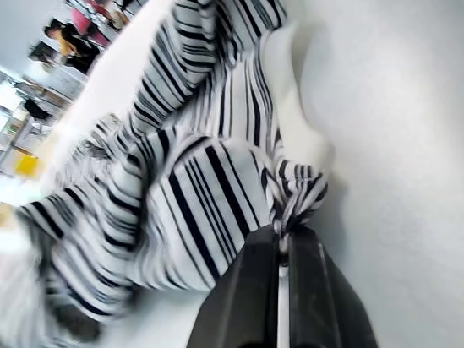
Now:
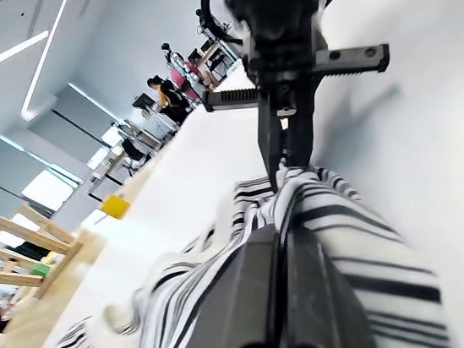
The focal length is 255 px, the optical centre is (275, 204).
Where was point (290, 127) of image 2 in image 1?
moved
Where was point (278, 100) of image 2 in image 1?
moved
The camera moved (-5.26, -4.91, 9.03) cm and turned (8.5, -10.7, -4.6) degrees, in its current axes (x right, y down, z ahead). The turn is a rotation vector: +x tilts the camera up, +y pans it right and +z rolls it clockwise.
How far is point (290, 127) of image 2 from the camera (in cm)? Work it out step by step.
In image 1: it moved, so can't triangulate
Depth ≈ 16.5 cm
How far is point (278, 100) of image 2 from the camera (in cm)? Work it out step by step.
In image 1: it moved, so can't triangulate
Depth ≈ 16.5 cm
